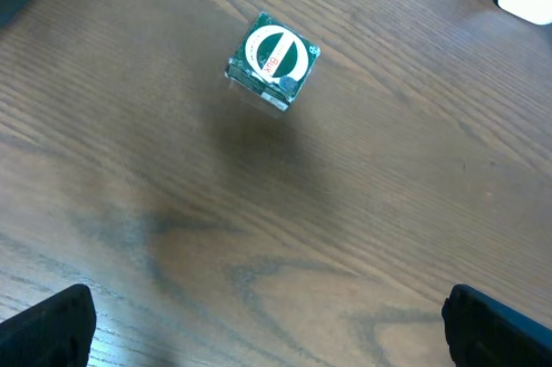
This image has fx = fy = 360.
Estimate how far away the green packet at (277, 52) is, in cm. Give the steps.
Real span ≈ 6.3 cm
Edge pixels: (253, 92), (292, 30)
Span in pixels = √((292 - 253)² + (92 - 30)²) = 73 px
Distance = focal length · real span / span in pixels = 360 · 6.3 / 73 = 31.1 cm
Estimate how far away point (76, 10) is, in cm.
28.8
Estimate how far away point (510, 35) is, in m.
0.432
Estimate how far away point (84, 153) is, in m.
0.265
